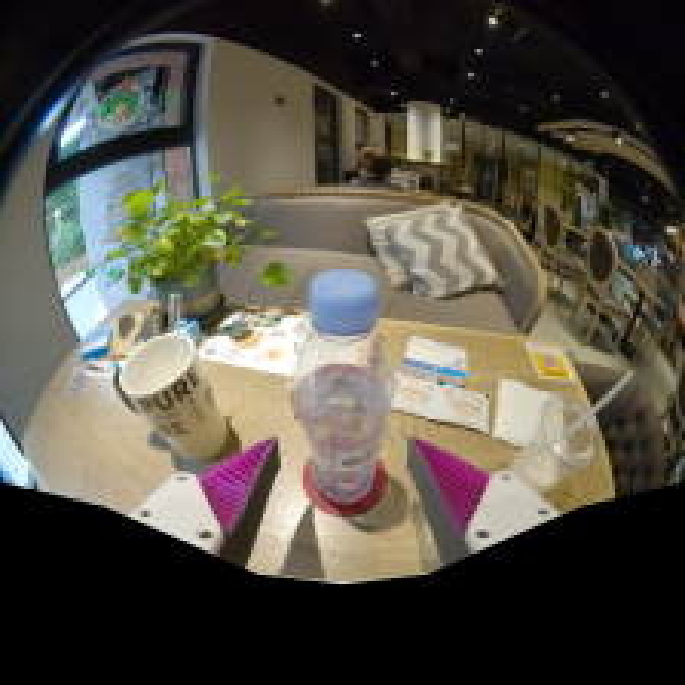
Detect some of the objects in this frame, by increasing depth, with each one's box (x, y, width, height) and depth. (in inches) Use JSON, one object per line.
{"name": "white paper cup", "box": [116, 333, 113, 126], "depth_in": 10.0}
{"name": "red round coaster", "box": [303, 459, 85, 58], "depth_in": 10.0}
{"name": "white napkin", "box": [492, 379, 62, 67], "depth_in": 12.0}
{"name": "white printed packet", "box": [428, 385, 61, 49], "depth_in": 13.0}
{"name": "white printed packet", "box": [391, 373, 46, 46], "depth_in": 13.6}
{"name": "green potted plant", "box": [101, 180, 190, 144], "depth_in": 14.4}
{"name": "blue and white box", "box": [401, 336, 67, 52], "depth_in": 14.5}
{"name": "yellow square card", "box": [526, 342, 49, 40], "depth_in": 15.4}
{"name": "white printed paper", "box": [199, 309, 113, 67], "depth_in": 17.4}
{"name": "grey chevron pillow", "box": [385, 205, 117, 95], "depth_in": 38.4}
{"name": "grey sofa", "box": [220, 187, 327, 149], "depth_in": 51.7}

